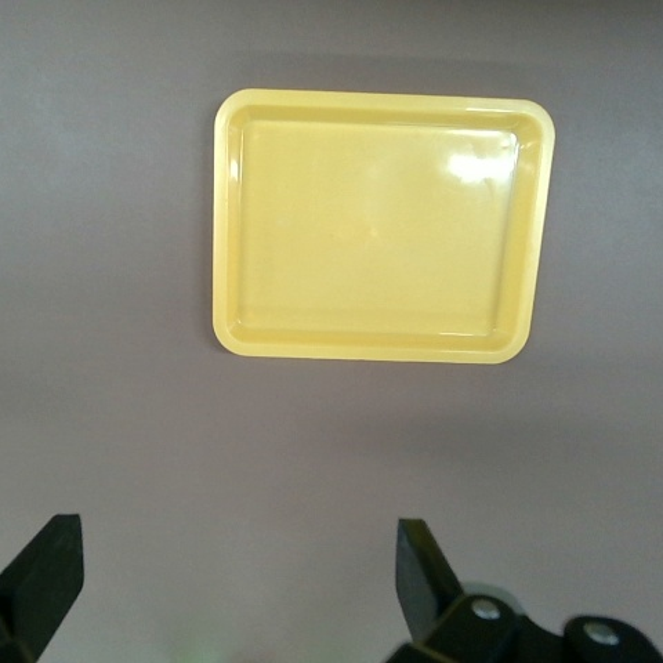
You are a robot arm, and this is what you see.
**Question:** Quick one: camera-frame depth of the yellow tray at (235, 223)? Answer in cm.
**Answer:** 55.8 centimetres

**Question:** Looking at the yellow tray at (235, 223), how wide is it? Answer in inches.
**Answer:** 13.3 inches

